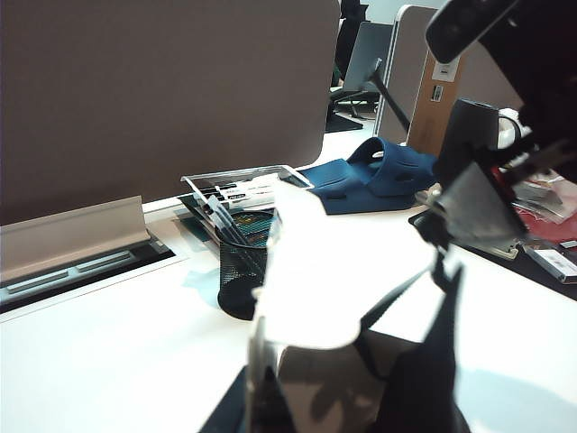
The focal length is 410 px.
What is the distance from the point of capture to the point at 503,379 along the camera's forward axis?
0.425 metres

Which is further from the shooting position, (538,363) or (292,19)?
(292,19)

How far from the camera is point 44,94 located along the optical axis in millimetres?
499

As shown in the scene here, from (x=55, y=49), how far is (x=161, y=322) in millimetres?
346

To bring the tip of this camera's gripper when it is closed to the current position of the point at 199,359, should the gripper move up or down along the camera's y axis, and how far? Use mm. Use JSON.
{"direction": "down", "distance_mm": 105}

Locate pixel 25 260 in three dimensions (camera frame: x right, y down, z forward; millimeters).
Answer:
(-346, 54, 526)

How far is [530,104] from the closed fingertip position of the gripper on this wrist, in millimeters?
204

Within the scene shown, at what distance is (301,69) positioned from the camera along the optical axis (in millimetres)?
753

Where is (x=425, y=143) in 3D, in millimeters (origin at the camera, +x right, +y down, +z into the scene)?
(265, -151, 838)

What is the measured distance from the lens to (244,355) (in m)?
0.421

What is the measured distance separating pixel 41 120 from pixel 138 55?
0.486 ft

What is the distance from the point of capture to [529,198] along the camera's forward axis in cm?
83.1

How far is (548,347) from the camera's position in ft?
1.545

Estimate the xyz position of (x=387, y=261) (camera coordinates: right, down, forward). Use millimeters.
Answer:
(135, 64, 606)

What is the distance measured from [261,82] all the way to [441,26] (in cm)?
52.5

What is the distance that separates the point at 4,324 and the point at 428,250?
562mm

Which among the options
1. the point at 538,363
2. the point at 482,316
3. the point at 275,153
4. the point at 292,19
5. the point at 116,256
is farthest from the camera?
the point at 275,153

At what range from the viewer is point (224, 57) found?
63.9 centimetres

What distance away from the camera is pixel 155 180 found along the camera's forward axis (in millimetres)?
649

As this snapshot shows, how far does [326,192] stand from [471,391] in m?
0.394

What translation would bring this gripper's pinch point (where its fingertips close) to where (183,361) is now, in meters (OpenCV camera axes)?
(-0.103, 0.105, 0.315)

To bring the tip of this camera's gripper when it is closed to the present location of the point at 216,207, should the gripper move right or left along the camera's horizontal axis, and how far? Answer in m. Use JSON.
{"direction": "left", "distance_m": 0.079}

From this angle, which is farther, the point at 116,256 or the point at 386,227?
the point at 386,227

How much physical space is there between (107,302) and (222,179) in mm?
243

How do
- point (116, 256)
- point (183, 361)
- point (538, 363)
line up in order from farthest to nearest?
1. point (116, 256)
2. point (538, 363)
3. point (183, 361)

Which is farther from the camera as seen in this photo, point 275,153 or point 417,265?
point 275,153

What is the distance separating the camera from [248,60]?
2.196 ft
